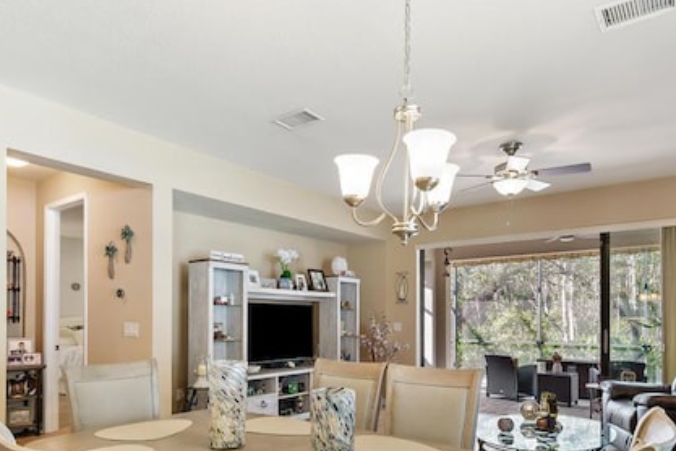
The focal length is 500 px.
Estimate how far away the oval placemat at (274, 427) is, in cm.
226.8
